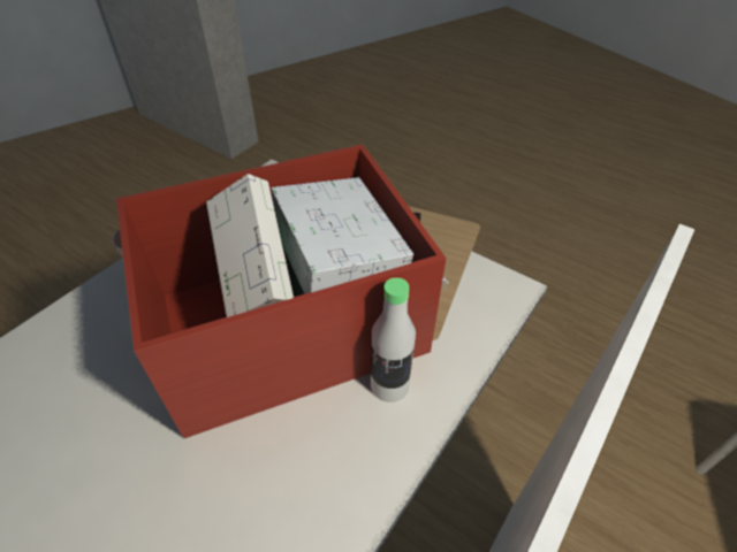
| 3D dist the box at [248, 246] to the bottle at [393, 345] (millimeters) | 238 |
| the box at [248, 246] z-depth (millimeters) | 691 |
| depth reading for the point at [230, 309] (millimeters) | 695 |
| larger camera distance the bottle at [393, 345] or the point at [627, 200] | point at [627, 200] |
